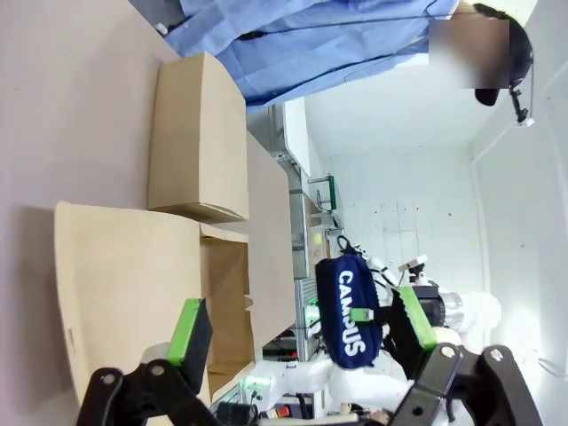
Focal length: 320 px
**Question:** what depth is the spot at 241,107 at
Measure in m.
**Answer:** The spot at 241,107 has a depth from the camera of 0.577 metres.

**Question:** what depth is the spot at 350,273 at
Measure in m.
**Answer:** The spot at 350,273 has a depth from the camera of 0.569 metres.

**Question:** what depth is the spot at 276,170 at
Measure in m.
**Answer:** The spot at 276,170 has a depth from the camera of 1.126 metres.

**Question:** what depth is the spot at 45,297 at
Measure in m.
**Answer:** The spot at 45,297 has a depth from the camera of 0.247 metres.

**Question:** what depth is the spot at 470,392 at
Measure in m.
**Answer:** The spot at 470,392 has a depth from the camera of 0.081 metres.

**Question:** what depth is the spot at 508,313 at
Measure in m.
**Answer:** The spot at 508,313 has a depth from the camera of 2.563 metres.

